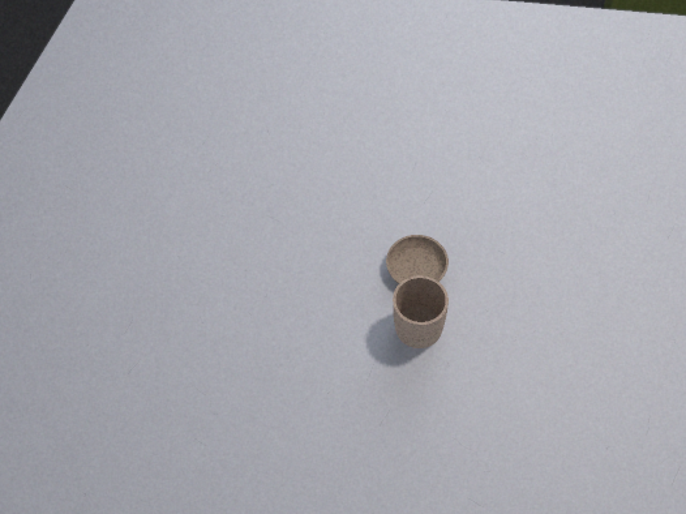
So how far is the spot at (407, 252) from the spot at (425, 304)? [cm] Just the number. 5.4
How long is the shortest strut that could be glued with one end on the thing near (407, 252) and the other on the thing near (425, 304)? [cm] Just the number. 0.9
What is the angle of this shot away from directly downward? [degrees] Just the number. 31
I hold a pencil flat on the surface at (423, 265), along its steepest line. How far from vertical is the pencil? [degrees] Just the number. 90
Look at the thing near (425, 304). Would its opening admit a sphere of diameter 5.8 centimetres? no
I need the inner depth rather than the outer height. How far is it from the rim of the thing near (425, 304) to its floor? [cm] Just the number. 4.5
